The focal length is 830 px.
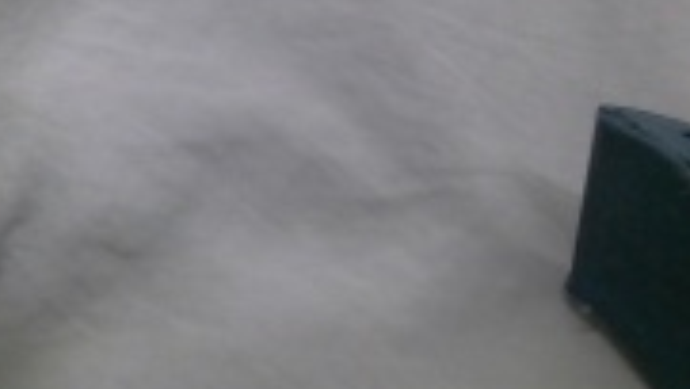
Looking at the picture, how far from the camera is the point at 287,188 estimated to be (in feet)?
0.408

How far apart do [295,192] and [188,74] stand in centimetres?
2.5

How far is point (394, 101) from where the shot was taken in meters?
0.131

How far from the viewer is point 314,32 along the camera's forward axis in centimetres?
13.2

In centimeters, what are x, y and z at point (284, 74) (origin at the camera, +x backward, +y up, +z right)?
(-12.9, 1.9, -1.0)

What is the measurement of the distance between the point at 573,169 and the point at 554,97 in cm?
1.3

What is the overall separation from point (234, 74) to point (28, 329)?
53mm

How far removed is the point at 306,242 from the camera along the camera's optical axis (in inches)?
4.83

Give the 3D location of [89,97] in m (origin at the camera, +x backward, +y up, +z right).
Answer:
(-0.122, 0.015, -0.039)

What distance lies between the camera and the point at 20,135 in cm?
10.9

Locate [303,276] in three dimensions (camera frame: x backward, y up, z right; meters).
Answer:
(-0.121, -0.011, -0.007)

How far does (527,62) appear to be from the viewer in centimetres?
13.8

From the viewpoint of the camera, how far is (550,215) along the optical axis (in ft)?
0.402

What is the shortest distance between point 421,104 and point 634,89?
0.035 m

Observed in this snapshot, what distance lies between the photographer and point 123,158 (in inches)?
4.69

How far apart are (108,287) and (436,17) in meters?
0.067

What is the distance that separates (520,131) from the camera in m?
0.134
